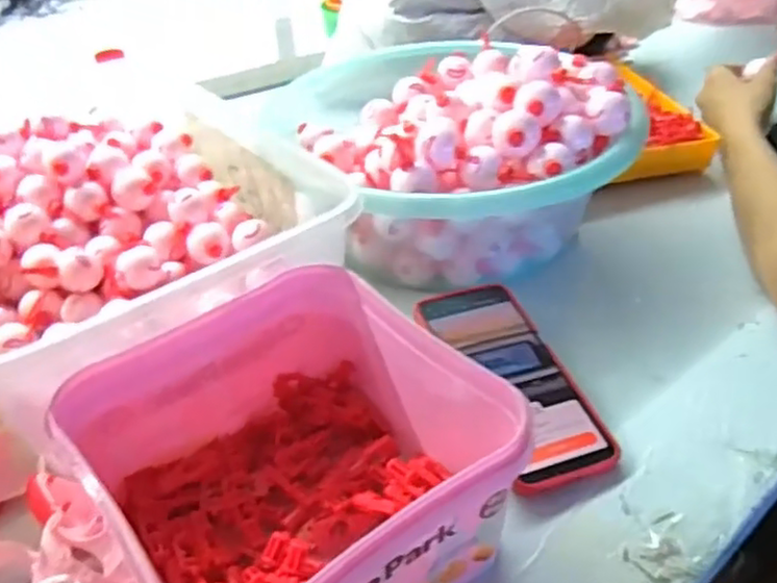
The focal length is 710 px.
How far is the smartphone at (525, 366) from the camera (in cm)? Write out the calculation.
Edge pixels: (462, 289), (575, 481)
Actual size parallel to the image plane ≈ 15.0 cm
Size in the image = √((575 - 462)² + (481 - 289)²) = 223 px
Depth = focal length × actual size / size in the image = 710 × 15.0 / 223 = 47.8 cm
